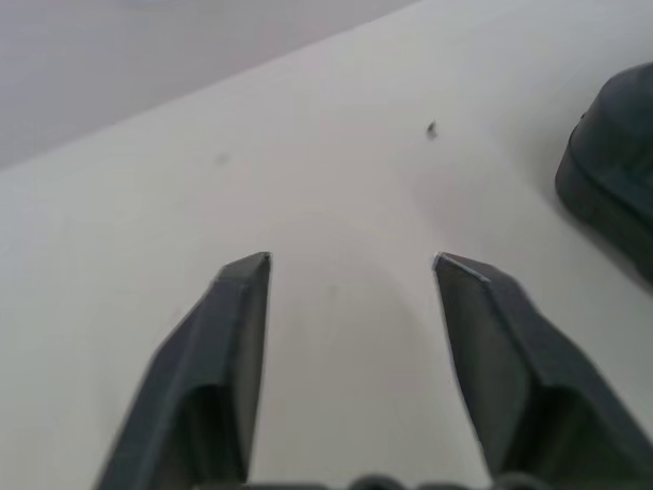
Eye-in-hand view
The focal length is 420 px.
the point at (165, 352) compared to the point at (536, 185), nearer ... point at (165, 352)
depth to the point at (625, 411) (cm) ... 6
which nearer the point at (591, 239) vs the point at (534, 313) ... point at (534, 313)
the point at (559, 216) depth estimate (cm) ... 18
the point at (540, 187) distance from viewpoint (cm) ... 19
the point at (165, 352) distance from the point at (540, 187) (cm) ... 18
